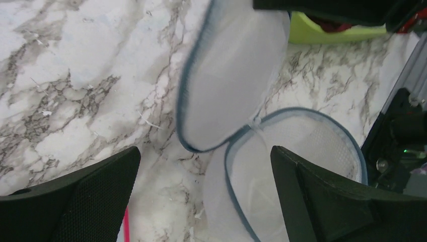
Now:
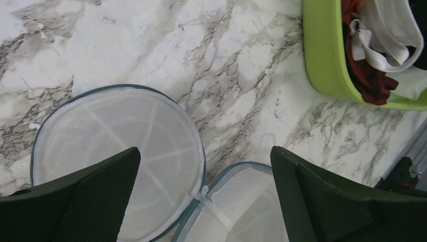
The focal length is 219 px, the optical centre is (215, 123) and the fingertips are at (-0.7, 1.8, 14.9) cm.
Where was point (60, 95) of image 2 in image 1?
[62, 85]
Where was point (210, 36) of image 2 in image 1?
[176, 15]
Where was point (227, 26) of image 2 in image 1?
[189, 4]
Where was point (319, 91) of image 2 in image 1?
[291, 41]
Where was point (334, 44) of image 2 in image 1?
out of view
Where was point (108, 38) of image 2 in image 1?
[90, 34]
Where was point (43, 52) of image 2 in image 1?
[42, 55]
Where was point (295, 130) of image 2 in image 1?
[276, 81]
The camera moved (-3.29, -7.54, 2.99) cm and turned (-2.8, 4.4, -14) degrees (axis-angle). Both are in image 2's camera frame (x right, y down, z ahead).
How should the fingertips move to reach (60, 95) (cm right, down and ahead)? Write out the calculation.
Same point in image 1: (62, 85)
Lens distortion: small
With the camera's turn undone = (62, 85) rotated by (2.8, -4.4, 14) degrees = (50, 31)
Disparity in y = 31 − 95 = -64 px
Pixels from centre = 31 − 123 = -92 px
Depth = (focal length × move down − pixels from centre × move ahead) ÷ disparity = (219 × (-7.54) − (-92) × 2.99) ÷ (-64) = (-1651.26 − (-275.08)) ÷ (-64) = -1376.18 ÷ (-64) = 21.5 cm
Right of the camera ≈ -15.4 cm
Down from the camera ≈ -2.8 cm
Offset = (right, down, depth) − fingertips = (-15.4, -2.8, 21.5) − (-0.7, 1.8, 14.9) = (-14.7, -4.6, 6.6) cm
Is that point where the fingertips would close? no
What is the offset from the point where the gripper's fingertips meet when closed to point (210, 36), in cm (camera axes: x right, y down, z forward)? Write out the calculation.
Same point in image 1: (176, 15)
Lens distortion: small
With the camera's turn undone = (176, 15) rotated by (2.8, -4.4, 14) degrees = (187, -9)
Disparity in y = -9 − 36 = -45 px
Pixels from centre = -9 − 123 = -132 px
Depth = (focal length × move down − pixels from centre × move ahead) ÷ disparity = (219 × (-7.54) − (-132) × 2.99) ÷ (-45) = (-1651.26 − (-394.68)) ÷ (-45) = -1256.58 ÷ (-45) = 27.9 cm
Right of the camera = (x − centre x) × depth ÷ focal length = (210 − 215) × 27.9 ÷ 219 = -0.6 cm
Down from the camera = (y − centre y) × depth ÷ focal length = (36 − 123) × 27.9 ÷ 219 = -11.1 cm
Offset = (right, down, depth) − fingertips = (-0.6, -11.1, 27.9) − (-0.7, 1.8, 14.9) = (0.1, -12.9, 13.0) cm
Is that point where the fingertips would close? no
